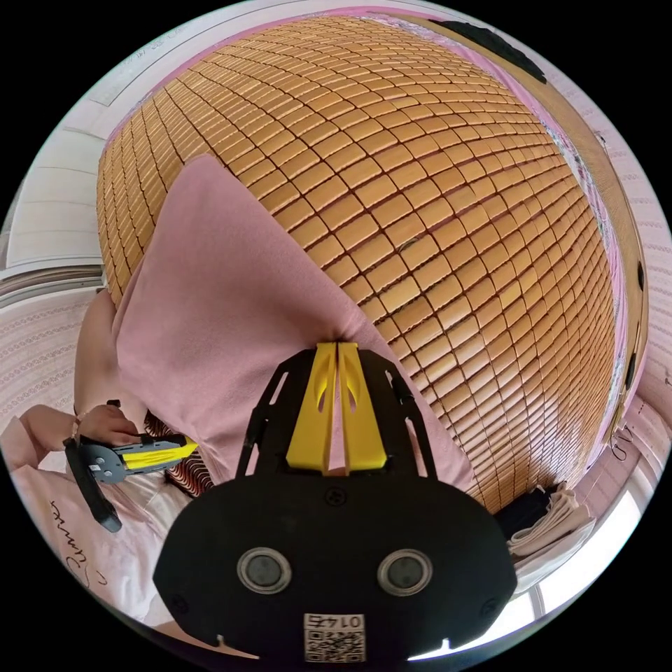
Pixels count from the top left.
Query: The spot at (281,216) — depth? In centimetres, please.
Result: 14.0 centimeters
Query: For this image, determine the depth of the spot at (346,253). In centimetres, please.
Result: 15.0 centimeters
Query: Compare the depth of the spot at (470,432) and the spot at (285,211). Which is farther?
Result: the spot at (470,432)
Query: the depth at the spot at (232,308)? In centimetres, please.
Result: 14.9 centimeters
